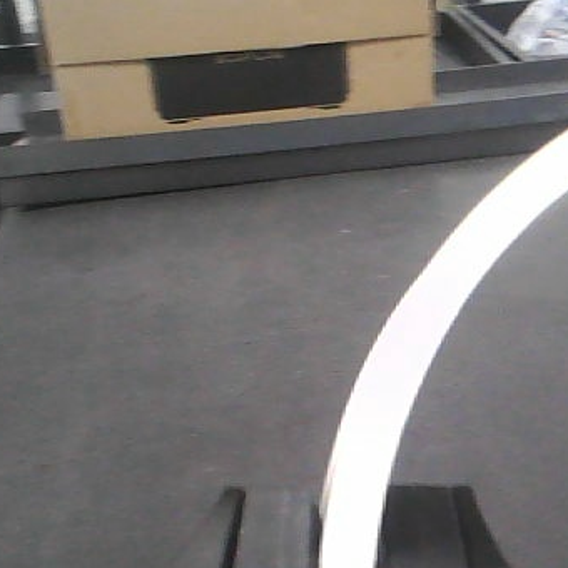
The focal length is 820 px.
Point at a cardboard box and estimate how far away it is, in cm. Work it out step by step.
Location: (186, 35)
Edges: (47, 40), (429, 34)
Size in the image = √((429 - 47)² + (40 - 34)²) = 382 px
Physical size ≈ 46.0 cm
Depth = focal length · physical size / size in the image = 820 · 46.0 / 382 = 98.7 cm
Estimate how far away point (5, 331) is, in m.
0.76
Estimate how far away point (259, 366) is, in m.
0.70
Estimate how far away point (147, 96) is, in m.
1.01
